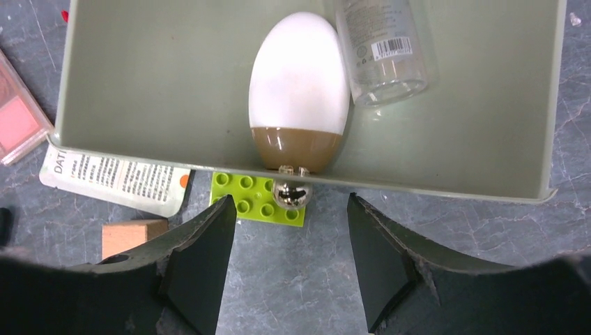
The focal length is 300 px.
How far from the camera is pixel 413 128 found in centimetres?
18.1

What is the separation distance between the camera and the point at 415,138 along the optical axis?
18.0 centimetres

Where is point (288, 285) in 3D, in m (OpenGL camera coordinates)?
(-0.004, -0.082, -0.211)

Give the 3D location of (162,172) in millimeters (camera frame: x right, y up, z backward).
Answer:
(-94, -2, -214)

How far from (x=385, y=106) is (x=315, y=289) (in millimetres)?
132

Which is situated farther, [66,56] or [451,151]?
[451,151]

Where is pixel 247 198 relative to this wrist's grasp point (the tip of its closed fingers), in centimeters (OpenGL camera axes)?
(-2.9, -0.3, -4.7)

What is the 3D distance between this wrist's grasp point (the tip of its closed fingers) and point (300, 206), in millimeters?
15

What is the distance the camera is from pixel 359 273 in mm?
124

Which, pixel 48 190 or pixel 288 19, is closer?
pixel 288 19

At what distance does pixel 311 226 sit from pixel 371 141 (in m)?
0.072

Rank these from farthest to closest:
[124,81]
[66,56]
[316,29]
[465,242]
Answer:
1. [465,242]
2. [316,29]
3. [124,81]
4. [66,56]

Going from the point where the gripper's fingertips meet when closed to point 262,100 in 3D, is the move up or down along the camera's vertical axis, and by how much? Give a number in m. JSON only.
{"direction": "up", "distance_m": 0.057}

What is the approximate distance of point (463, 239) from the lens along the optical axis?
8.12 inches

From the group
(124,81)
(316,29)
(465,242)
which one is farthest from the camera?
(465,242)

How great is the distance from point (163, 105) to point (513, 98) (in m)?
0.180

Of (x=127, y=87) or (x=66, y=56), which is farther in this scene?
(x=127, y=87)

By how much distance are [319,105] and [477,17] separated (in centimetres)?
9.2

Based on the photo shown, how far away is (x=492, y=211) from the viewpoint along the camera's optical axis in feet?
0.677

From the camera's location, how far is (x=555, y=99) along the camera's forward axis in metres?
0.122

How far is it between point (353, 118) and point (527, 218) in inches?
5.44

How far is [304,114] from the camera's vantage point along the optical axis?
17.5cm

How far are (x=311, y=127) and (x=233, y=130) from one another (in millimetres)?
58

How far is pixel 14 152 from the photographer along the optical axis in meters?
0.217

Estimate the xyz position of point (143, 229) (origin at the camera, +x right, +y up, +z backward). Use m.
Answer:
(-0.095, -0.039, -0.188)

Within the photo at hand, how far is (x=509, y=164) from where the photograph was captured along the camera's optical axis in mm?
134

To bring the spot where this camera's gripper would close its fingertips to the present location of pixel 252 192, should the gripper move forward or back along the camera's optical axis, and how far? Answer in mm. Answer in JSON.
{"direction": "forward", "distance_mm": 46}
